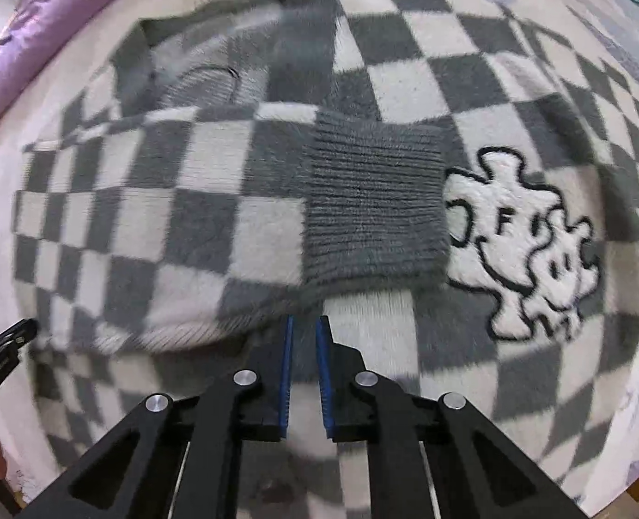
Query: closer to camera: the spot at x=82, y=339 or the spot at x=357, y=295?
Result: spot at x=357, y=295
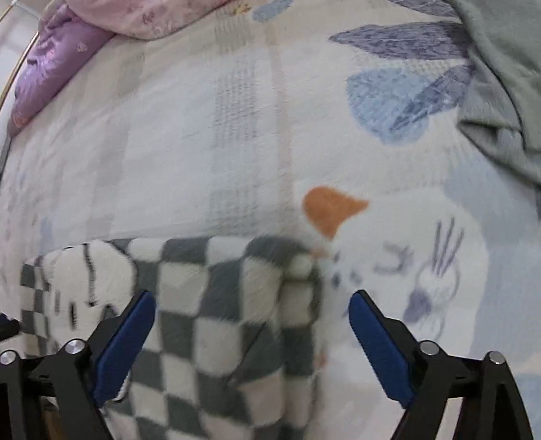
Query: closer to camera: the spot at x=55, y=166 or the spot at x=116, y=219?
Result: spot at x=116, y=219
